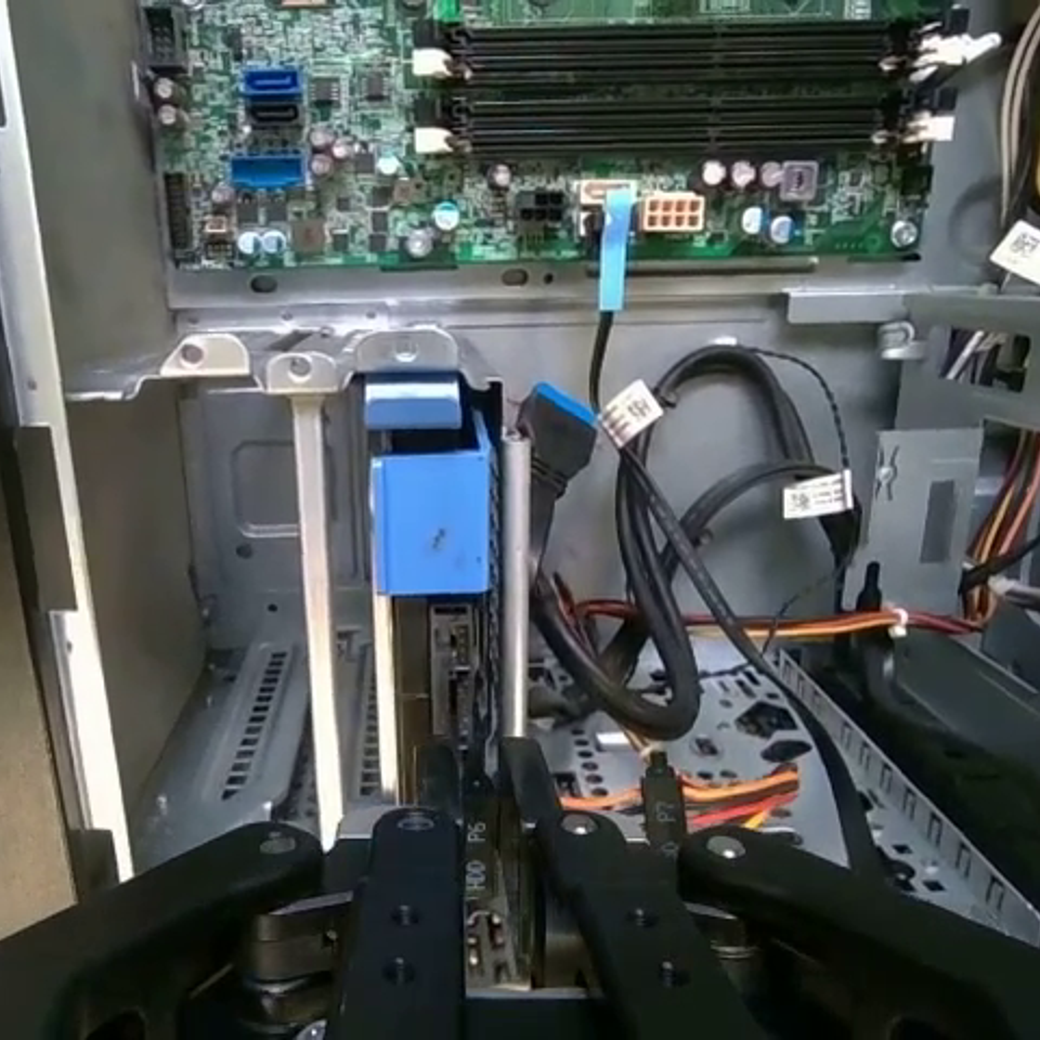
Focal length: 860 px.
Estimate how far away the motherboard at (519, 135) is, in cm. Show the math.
Physical size ≈ 24.0 cm
Edge pixels: (154, 135), (945, 135)
Size in the image = 945 - 154 = 791 px
Depth = focal length × physical size / size in the image = 860 × 24.0 / 791 = 26.1 cm
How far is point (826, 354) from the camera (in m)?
0.30
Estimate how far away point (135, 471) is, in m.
0.24
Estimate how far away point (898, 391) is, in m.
0.30
